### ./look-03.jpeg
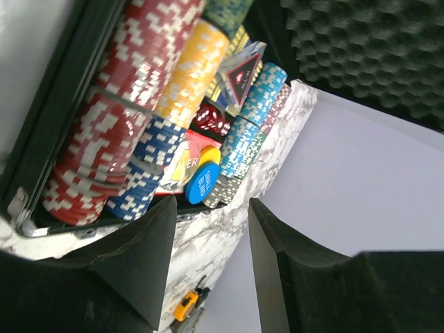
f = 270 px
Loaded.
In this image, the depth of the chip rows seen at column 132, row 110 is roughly 14cm.
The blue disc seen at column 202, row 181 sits 28cm from the camera.
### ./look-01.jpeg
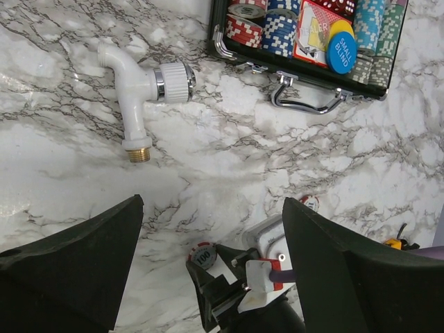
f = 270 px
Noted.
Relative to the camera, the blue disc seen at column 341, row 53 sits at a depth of 34cm.
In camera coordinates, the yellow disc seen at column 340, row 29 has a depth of 34cm.
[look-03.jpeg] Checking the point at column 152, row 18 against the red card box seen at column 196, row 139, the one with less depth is the point at column 152, row 18.
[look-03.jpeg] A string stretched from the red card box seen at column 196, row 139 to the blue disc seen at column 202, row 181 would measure 5cm.
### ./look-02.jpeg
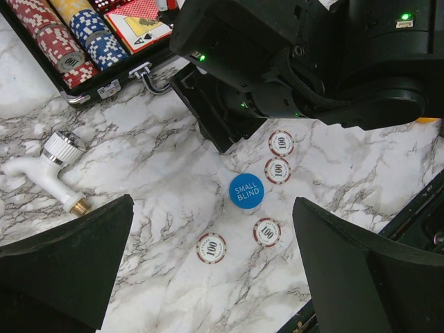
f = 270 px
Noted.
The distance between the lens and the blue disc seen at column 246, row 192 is 38cm.
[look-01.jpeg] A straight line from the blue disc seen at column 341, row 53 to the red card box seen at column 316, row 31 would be 5cm long.
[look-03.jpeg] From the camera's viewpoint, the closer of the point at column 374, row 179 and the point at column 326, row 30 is the point at column 326, row 30.
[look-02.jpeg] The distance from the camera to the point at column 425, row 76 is 13cm.
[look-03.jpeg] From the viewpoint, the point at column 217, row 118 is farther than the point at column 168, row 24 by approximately 13cm.
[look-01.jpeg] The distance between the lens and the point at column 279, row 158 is 38cm.
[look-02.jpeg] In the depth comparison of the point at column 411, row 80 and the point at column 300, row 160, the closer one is the point at column 411, row 80.
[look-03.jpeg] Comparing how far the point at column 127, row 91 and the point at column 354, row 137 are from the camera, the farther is the point at column 354, row 137.
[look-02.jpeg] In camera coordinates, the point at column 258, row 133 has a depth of 41cm.
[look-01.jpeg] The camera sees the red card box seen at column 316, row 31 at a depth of 32cm.
